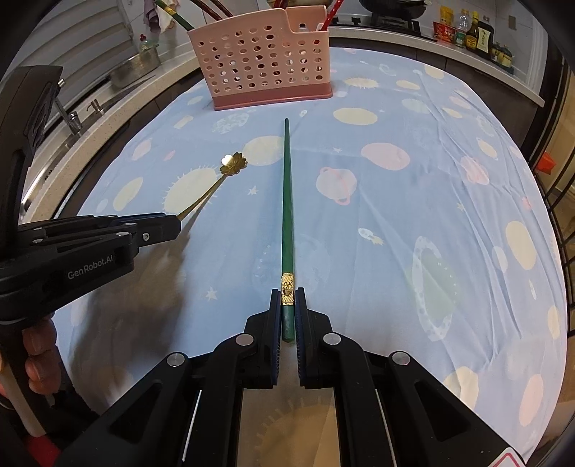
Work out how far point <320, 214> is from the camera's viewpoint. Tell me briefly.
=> Its depth is about 16.6 cm.
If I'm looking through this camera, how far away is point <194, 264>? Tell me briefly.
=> 15.9 cm from the camera.
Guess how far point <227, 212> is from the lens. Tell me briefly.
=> I'd estimate 18.0 cm.
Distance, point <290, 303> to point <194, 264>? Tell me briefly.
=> It comes to 8.4 cm.
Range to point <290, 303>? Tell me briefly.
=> Around 12.0 cm.
